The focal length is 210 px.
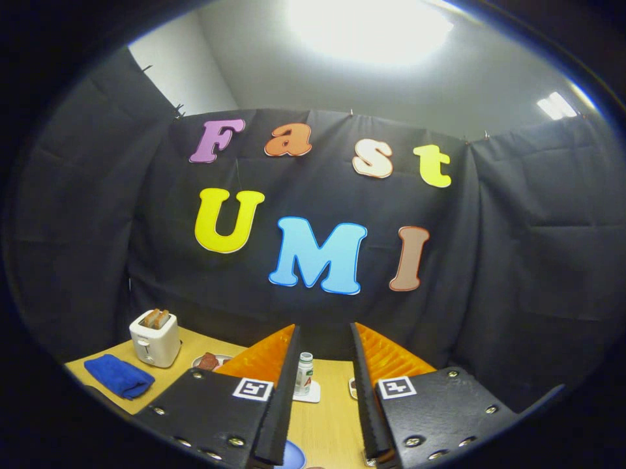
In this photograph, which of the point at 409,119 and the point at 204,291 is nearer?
the point at 204,291

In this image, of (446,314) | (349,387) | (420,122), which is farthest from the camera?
(420,122)

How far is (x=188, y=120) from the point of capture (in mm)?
857

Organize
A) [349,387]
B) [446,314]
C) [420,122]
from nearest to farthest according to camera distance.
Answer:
[349,387]
[446,314]
[420,122]

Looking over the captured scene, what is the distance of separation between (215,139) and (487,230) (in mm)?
1307

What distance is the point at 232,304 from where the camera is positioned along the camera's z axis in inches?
30.19

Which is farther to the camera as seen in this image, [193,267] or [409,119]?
[409,119]

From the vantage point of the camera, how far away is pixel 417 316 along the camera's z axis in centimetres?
73.7

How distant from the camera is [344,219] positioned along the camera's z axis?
0.778 meters

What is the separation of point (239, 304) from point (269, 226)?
0.371 m

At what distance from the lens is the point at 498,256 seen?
25.05 inches

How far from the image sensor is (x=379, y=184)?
2.570ft

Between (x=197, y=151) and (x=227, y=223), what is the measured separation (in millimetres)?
455

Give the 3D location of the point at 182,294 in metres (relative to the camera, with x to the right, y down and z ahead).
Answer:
(-0.581, 0.291, 0.781)

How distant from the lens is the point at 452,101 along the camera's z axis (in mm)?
1123

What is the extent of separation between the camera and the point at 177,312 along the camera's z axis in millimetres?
775

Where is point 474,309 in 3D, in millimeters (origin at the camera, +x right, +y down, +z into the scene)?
(686, 365, 667)

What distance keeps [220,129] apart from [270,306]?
0.935 meters

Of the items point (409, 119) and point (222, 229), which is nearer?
point (222, 229)

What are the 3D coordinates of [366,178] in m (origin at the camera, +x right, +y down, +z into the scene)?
(0.203, -0.254, 0.788)

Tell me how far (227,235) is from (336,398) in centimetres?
77.9

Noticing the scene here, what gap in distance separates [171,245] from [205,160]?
45.9 centimetres

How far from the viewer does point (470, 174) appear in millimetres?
747
